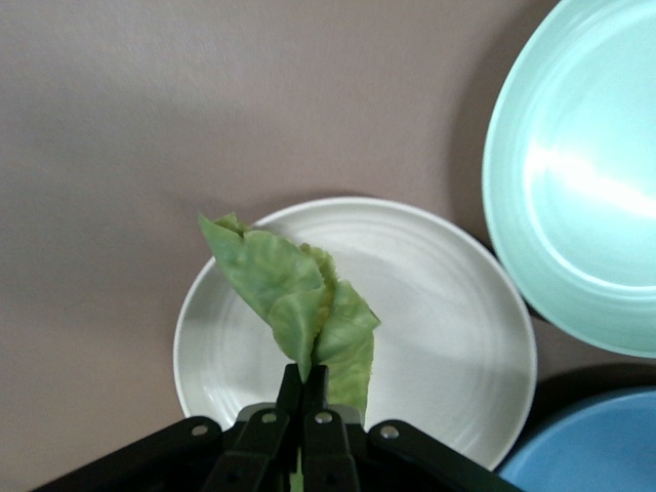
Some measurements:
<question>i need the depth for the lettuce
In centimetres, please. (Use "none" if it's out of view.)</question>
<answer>15.5 cm</answer>
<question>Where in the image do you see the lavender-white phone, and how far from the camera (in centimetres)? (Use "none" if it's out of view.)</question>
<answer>none</answer>
